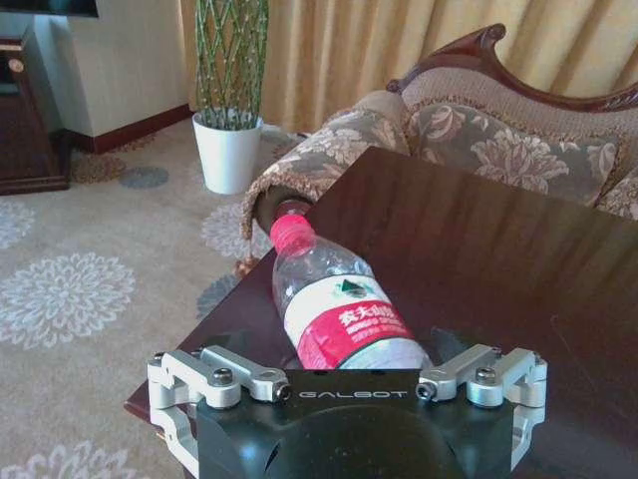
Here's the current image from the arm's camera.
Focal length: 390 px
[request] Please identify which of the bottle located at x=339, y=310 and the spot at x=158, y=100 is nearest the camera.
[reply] The bottle located at x=339, y=310.
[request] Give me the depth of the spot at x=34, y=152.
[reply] Around 171 cm.
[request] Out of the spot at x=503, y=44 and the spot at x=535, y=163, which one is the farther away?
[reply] The spot at x=503, y=44.
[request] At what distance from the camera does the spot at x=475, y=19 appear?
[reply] Around 187 cm.
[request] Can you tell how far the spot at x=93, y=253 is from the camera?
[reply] Around 152 cm.
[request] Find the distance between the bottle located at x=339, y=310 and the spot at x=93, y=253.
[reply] Around 158 cm.
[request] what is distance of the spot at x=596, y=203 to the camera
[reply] Around 131 cm.
